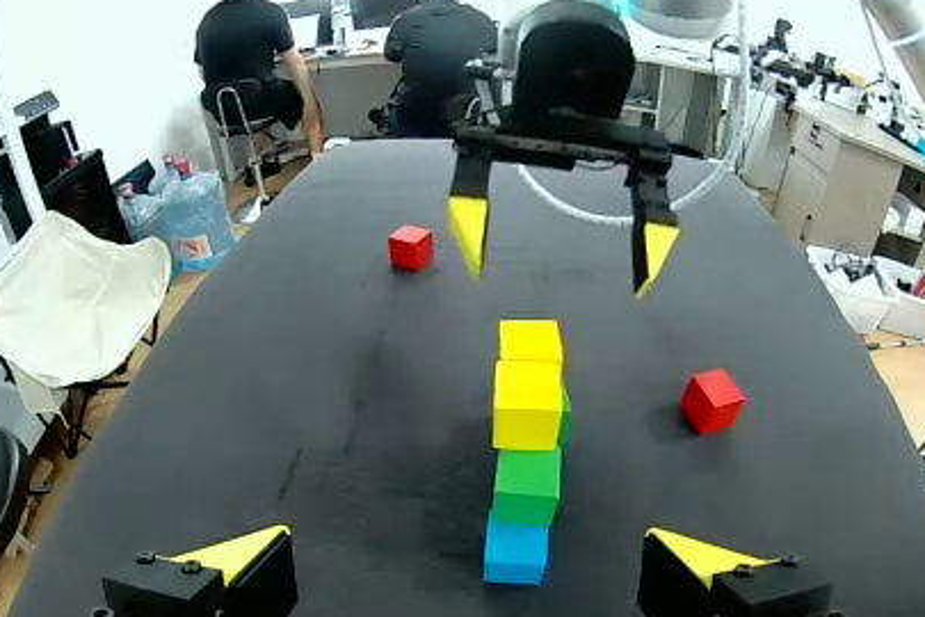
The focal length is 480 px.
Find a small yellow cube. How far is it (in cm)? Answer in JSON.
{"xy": [526, 339], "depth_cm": 24.4}
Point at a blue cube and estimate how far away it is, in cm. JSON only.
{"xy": [517, 549], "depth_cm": 22.0}
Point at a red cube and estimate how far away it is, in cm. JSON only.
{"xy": [713, 401], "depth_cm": 28.5}
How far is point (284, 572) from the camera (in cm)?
9.5
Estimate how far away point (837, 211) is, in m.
1.459
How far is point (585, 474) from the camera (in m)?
0.285
